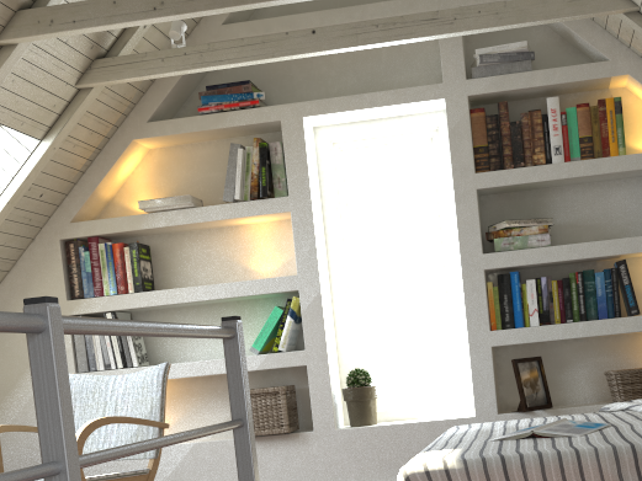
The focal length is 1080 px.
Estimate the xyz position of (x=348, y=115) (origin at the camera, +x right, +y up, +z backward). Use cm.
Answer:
(12, 52, -476)

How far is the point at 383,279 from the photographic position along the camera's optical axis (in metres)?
4.96

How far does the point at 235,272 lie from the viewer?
4.94 metres

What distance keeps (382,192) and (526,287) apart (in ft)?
2.81

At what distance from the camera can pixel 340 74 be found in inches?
194

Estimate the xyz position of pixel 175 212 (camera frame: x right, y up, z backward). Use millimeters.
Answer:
(-619, 112, -4811)

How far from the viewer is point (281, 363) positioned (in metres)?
4.65

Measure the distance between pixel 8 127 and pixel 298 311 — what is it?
1.36 meters

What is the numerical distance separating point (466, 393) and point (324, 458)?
68cm

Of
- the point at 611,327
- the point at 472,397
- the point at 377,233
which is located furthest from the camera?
the point at 377,233

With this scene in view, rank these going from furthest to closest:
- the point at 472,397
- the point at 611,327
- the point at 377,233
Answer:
the point at 377,233
the point at 472,397
the point at 611,327

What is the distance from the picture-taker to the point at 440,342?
488cm

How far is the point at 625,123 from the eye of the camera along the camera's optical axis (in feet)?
15.3

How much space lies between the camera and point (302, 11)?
4.99 meters

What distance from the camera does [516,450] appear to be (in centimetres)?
270

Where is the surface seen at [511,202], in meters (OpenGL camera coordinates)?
(0.82, 0.16, -4.72)

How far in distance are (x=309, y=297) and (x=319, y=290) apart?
5cm

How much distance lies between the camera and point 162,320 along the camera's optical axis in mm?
4990

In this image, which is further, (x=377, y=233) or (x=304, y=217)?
(x=377, y=233)

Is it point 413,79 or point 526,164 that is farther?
point 413,79

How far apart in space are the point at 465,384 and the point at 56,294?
183cm

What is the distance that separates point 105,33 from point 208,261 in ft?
3.66
